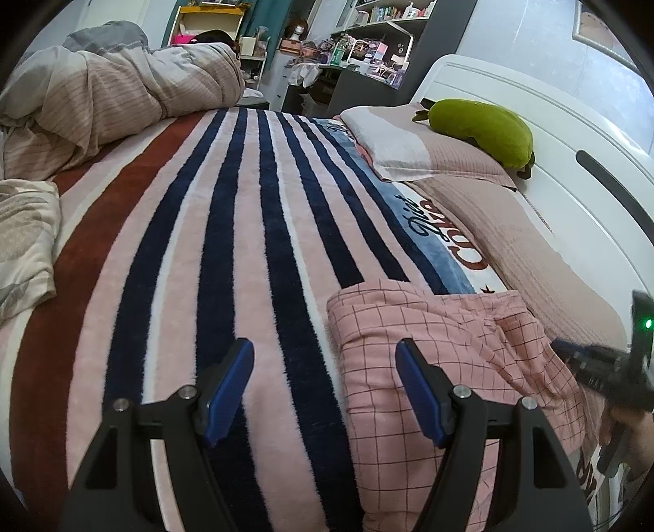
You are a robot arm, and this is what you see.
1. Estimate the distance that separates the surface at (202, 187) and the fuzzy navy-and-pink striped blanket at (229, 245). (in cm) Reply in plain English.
From the surface at (202, 187) to the fuzzy navy-and-pink striped blanket at (229, 245) it is 13.8 cm.
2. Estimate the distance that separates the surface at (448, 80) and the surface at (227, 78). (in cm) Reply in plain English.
From the surface at (448, 80) to the surface at (227, 78) it is 99.4 cm.
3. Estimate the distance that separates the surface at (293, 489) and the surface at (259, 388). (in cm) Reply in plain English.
From the surface at (293, 489) to the surface at (259, 388) it is 7.5 cm.
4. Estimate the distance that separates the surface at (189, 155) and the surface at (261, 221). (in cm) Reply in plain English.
From the surface at (189, 155) to the surface at (261, 221) it is 25.6 cm.
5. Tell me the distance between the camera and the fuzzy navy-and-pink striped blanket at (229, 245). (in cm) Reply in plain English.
The range from the camera to the fuzzy navy-and-pink striped blanket at (229, 245) is 24.9 cm.
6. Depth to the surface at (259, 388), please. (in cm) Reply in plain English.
The depth at the surface at (259, 388) is 15.7 cm.
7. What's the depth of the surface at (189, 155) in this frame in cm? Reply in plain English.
The surface at (189, 155) is at a depth of 38.3 cm.
